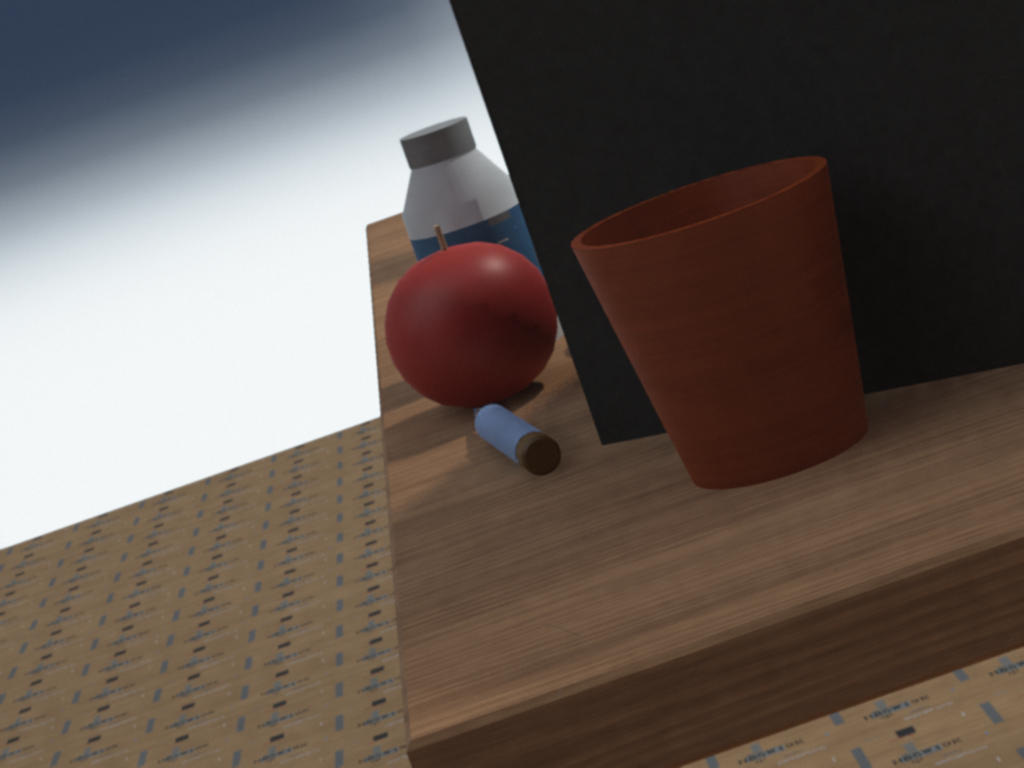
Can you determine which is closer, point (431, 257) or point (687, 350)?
point (687, 350)

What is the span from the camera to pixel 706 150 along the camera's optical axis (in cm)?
79.2

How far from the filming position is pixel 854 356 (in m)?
0.744

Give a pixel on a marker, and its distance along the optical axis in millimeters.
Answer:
[517,439], 842 millimeters

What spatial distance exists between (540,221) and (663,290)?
120mm

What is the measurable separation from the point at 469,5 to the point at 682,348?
0.517 feet

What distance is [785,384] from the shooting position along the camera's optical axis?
0.725 m

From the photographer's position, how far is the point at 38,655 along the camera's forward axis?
4541 millimetres

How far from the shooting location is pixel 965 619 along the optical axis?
62.1cm

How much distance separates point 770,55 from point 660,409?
11.7 centimetres

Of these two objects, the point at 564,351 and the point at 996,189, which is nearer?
the point at 996,189

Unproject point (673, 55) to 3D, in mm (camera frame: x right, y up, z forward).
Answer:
(51, 104, 786)

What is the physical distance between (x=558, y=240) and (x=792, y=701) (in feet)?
0.814

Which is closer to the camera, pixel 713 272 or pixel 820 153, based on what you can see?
pixel 713 272

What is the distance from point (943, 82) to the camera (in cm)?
74.8

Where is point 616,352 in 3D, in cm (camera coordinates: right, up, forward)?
(3.5, 1.1, 83.2)

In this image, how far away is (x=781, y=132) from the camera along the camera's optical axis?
0.778m

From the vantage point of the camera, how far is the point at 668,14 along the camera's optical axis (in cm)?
78.2
